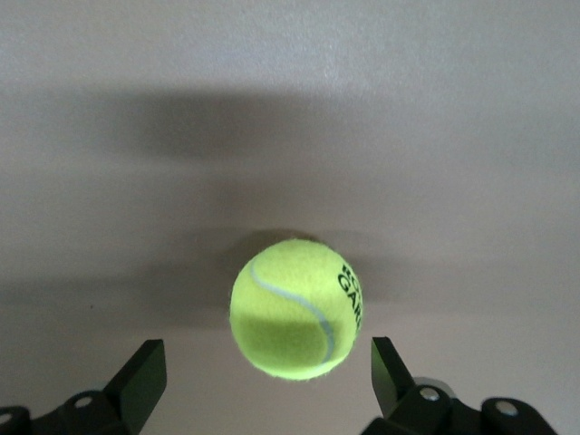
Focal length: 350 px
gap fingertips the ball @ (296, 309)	31 mm.
